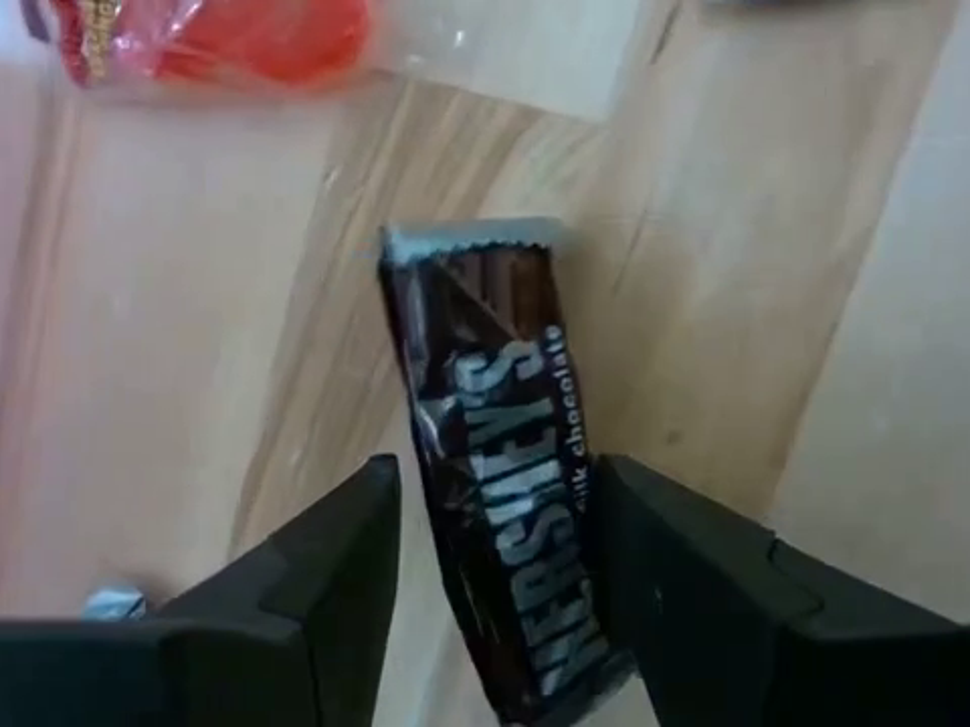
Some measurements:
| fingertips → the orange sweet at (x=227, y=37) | 8.7 centimetres |
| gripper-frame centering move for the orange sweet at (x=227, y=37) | left: 4.6 centimetres and up: 7.0 centimetres |
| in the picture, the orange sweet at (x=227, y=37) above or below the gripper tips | above |
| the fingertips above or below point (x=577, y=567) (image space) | above |
